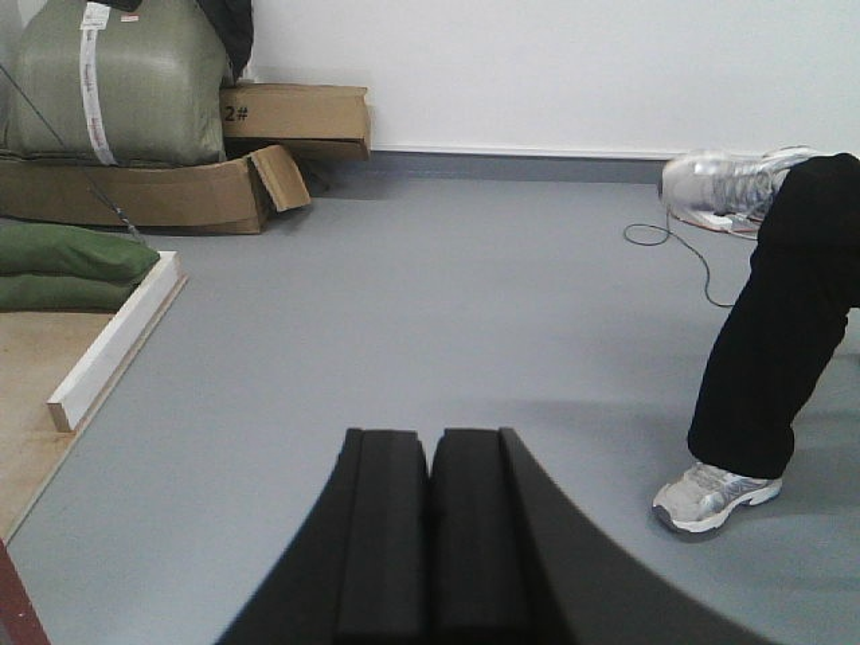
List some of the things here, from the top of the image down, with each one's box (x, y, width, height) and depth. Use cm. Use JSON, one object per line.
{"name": "large green bag", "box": [5, 0, 226, 165], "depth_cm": 196.4}
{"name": "cardboard box", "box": [220, 83, 151, 77], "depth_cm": 224.8}
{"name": "cardboard box", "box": [0, 145, 310, 89], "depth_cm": 209.8}
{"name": "gray sneaker", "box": [658, 146, 162, 85], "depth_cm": 112.6}
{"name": "green folded fabric", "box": [0, 223, 160, 61], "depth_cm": 169.1}
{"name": "green folded fabric", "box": [0, 274, 137, 38], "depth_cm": 171.7}
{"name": "gray sneaker", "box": [653, 462, 129, 71], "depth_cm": 118.6}

